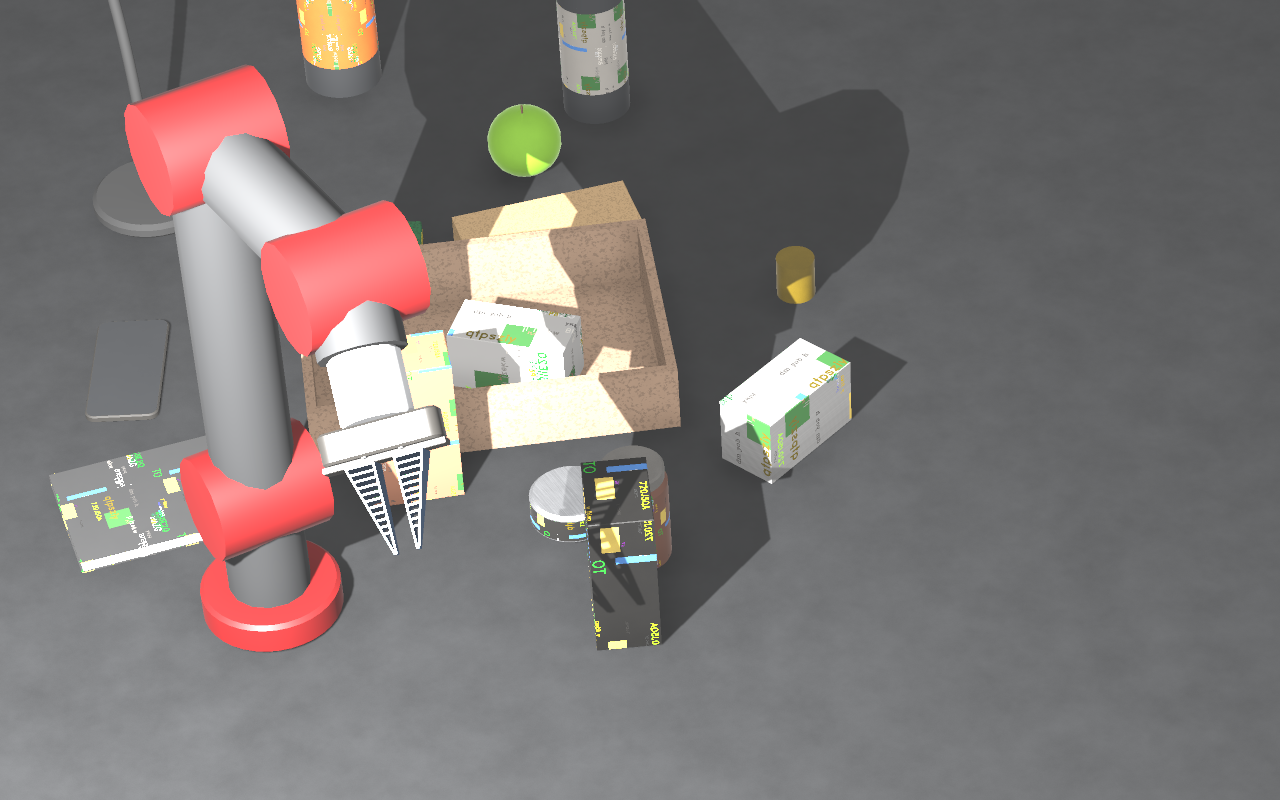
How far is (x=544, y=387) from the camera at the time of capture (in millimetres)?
4094

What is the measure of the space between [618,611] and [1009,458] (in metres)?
0.476

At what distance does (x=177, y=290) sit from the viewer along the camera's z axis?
436.6 cm

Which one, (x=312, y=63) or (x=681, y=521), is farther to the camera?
(x=312, y=63)

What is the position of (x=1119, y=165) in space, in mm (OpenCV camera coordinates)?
(532, -260, 4457)

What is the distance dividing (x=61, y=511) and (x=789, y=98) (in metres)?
1.015

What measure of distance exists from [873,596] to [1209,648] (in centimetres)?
33.1

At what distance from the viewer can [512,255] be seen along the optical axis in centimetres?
429.7

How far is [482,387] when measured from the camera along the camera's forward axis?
409.6cm

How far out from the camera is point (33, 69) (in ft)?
15.433

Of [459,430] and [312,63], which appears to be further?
[312,63]

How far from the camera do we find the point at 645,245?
4264 mm

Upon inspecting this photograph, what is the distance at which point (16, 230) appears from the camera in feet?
14.646

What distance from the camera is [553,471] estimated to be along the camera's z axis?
4.051 metres

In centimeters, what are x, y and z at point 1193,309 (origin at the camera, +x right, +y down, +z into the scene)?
(58.6, -9.6, 425.6)

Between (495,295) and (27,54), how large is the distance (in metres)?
0.753

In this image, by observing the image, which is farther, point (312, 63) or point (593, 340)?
point (312, 63)
